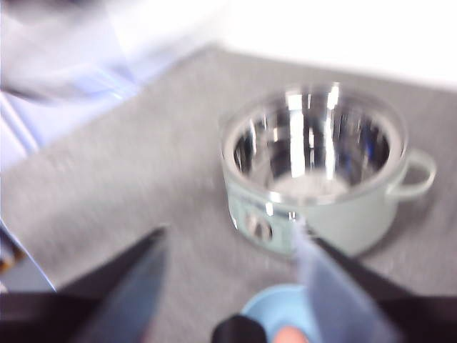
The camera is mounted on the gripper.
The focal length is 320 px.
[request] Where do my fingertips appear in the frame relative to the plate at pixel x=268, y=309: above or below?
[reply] Above
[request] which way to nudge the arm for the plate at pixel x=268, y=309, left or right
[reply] right
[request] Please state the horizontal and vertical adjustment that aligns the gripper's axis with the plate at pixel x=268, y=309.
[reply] 3.9 centimeters to the right, 21.1 centimeters down
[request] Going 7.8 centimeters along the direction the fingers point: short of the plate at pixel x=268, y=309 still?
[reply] Yes
